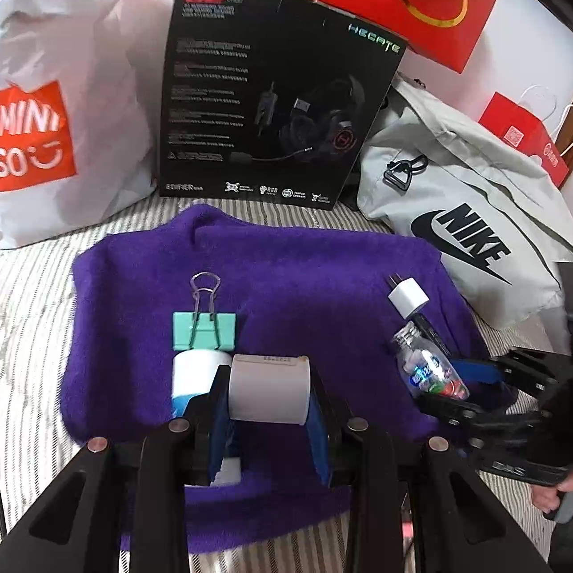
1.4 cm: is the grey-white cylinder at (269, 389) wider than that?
Yes.

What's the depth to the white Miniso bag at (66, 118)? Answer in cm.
10.7

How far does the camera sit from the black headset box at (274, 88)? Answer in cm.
18.4

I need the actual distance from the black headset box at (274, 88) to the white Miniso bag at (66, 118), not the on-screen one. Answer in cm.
17.0

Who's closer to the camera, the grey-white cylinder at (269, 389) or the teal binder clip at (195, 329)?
grey-white cylinder

